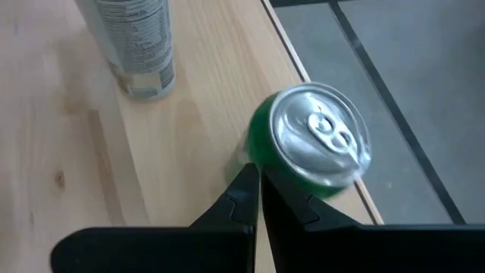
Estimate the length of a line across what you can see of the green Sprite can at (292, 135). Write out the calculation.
Actual span ≈ 6.0 cm
Edges: (248, 127), (370, 150)
Apparent span = sqrt((370 - 248)^2 + (150 - 127)^2) = 124 px
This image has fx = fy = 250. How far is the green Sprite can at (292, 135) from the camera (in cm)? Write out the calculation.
Depth = focal length * actual span / apparent span = 250 * 6.0 / 124 = 12.1 cm
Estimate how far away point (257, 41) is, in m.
0.29
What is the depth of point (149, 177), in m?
0.21
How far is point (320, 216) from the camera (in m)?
0.06
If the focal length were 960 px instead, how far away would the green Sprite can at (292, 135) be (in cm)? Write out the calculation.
Depth = focal length * actual span / apparent span = 960 * 6.0 / 124 = 46.5 cm
